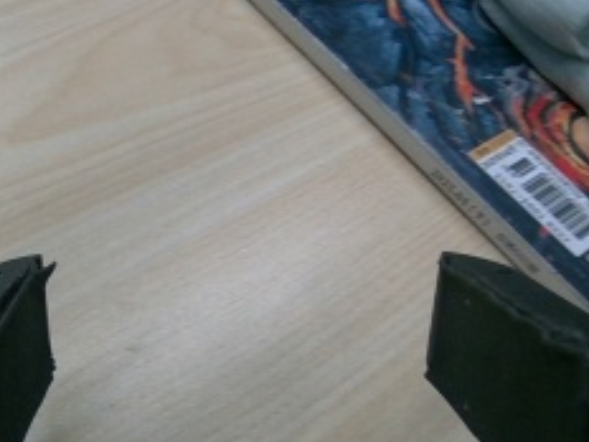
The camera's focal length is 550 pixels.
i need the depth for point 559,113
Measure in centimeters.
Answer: 18.8 cm.
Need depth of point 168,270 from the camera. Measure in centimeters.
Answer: 13.3 cm.
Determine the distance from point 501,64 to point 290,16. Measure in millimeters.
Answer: 70 mm.
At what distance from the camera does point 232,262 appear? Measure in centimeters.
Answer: 13.9 cm.
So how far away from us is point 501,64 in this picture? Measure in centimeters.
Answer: 19.5 cm.
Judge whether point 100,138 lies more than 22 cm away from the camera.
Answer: No.
